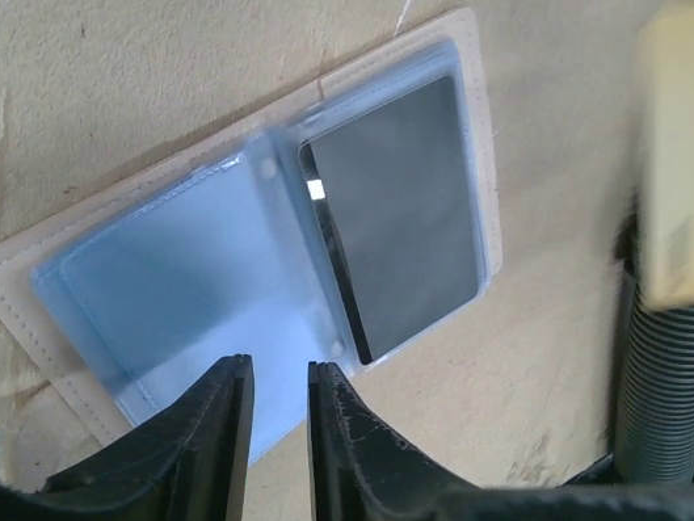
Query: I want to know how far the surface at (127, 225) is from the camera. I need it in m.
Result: about 0.143m
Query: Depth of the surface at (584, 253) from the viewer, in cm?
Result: about 28.2cm
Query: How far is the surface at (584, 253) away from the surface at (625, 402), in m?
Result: about 0.113m
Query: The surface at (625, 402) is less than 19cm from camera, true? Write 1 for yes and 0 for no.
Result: 0
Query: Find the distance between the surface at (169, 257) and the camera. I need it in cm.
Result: about 15.3cm
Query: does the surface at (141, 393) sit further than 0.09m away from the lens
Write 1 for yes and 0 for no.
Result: 1
